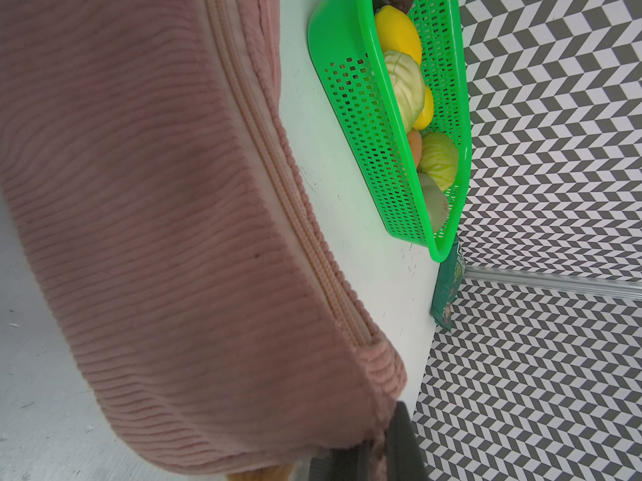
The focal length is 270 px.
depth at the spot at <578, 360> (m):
0.629
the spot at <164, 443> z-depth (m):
0.097
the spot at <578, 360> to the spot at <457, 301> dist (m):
0.323
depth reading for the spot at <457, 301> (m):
0.838
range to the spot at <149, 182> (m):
0.084
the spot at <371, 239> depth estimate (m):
0.440
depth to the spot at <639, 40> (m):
0.310
